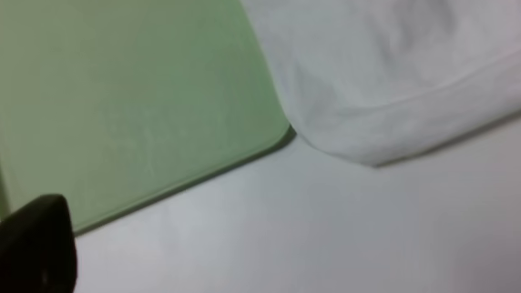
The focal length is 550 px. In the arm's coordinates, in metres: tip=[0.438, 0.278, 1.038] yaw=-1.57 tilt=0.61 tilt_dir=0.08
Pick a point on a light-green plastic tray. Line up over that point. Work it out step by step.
Light-green plastic tray: pixel (128, 87)
Going straight down, the gripper lands at: (304, 212)
Offset right in the picture ≈ -0.146 m
Offset up in the picture ≈ 0.104 m
Picture right, in the arm's axes = (cos(yaw), sin(yaw)) = (cos(-1.57), sin(-1.57)) = (0.001, -1.000)
Picture up, in the arm's axes = (-sin(yaw), cos(yaw)) = (1.000, 0.001)
Move = offset right × picture right + offset up × picture up = -0.146 × (0.001, -1.000) + 0.104 × (1.000, 0.001) = (0.104, 0.146) m
Target = tip + move = (0.438, 0.278) + (0.104, 0.146) = (0.542, 0.424) m
Length of the move = √(0.104² + 0.146²) = 0.179 m
Lined up already (within 0.02 m)? 0.179 ≥ 0.02, so no
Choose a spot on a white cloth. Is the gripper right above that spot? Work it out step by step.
White cloth: pixel (405, 8)
Going straight down, the gripper lands at: (304, 212)
Offset right in the picture ≈ 0.084 m
Offset up in the picture ≈ 0.161 m
Picture right, in the arm's axes = (cos(yaw), sin(yaw)) = (cos(-1.57), sin(-1.57)) = (0.001, -1.000)
Picture up, in the arm's axes = (-sin(yaw), cos(yaw)) = (1.000, 0.001)
Move = offset right × picture right + offset up × picture up = 0.084 × (0.001, -1.000) + 0.161 × (1.000, 0.001) = (0.161, -0.084) m
Target = tip + move = (0.438, 0.278) + (0.161, -0.084) = (0.599, 0.194) m
Length of the move = √(0.161² + (-0.084)²) = 0.182 m
Lined up (within 0.02 m)? 0.182 ≥ 0.02, so no
